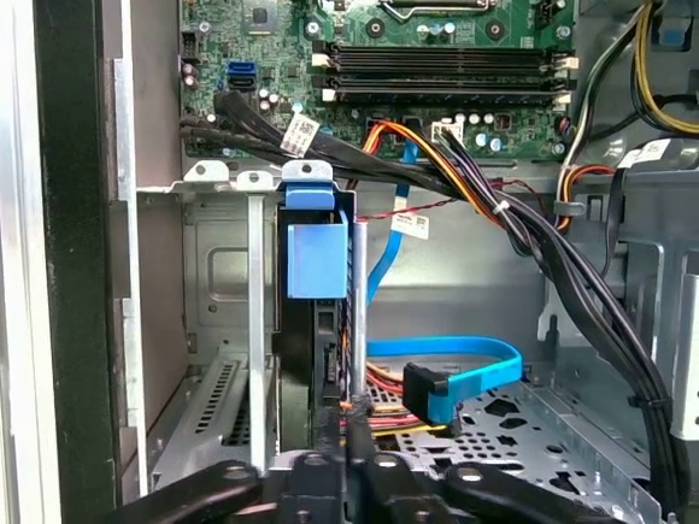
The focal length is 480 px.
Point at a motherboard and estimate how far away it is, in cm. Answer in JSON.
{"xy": [438, 36], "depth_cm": 29.3}
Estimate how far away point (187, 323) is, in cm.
31.9
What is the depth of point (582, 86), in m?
0.305
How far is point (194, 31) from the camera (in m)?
0.282
